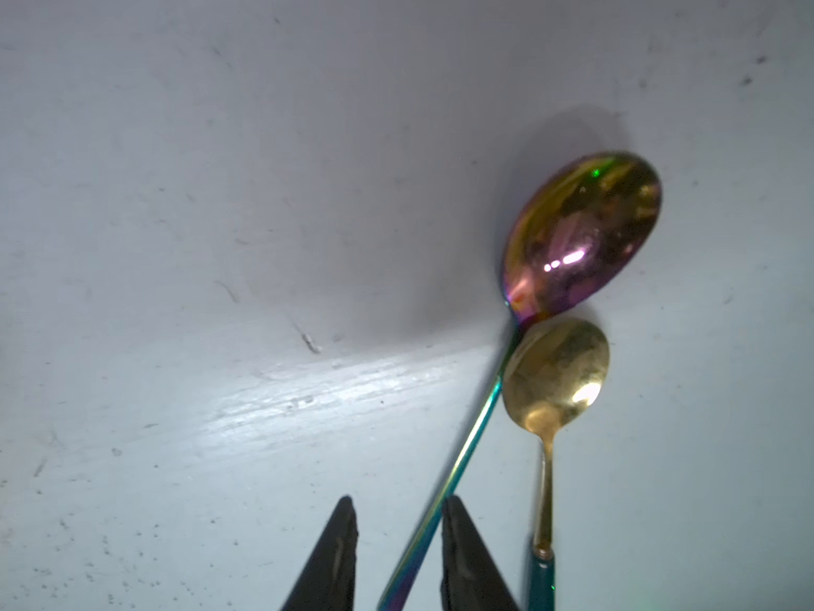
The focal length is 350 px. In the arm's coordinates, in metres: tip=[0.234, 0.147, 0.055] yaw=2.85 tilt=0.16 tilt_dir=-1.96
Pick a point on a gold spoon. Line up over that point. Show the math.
Gold spoon: at (557, 371)
Where the gripper would land: (391, 418)
Error right in the picture ~ 0.055 m
Error up in the picture ~ 0.024 m
Picture right, in the arm's axes = (cos(yaw), sin(yaw)) = (cos(2.85), sin(2.85)) = (-0.958, 0.287)
Picture up, in the arm's axes = (-sin(yaw), cos(yaw)) = (-0.287, -0.958)
Move = error right * picture right + error up * picture up = 0.055 * (-0.958, 0.287) + 0.024 * (-0.287, -0.958) = (-0.060, -0.007) m
Target = tip + move = (0.234, 0.147) + (-0.060, -0.007) = (0.174, 0.140) m
Distance to move = sqrt((-0.060)**2 + (-0.007)**2) = 0.060 m
Lined up before moving (within 0.02 m)? 0.060 >= 0.02, so no
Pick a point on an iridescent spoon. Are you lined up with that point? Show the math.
Iridescent spoon: at (578, 235)
Where the gripper would land: (391, 418)
Error right in the picture ~ 0.052 m
Error up in the picture ~ 0.067 m
Picture right, in the arm's axes = (cos(yaw), sin(yaw)) = (cos(2.85), sin(2.85)) = (-0.958, 0.287)
Picture up, in the arm's axes = (-sin(yaw), cos(yaw)) = (-0.287, -0.958)
Move = error right * picture right + error up * picture up = 0.052 * (-0.958, 0.287) + 0.067 * (-0.287, -0.958) = (-0.069, -0.049) m
Target = tip + move = (0.234, 0.147) + (-0.069, -0.049) = (0.165, 0.098) m
Distance to move = sqrt((-0.069)**2 + (-0.049)**2) = 0.085 m
Lined up (within 0.02 m)? 0.085 >= 0.02, so no
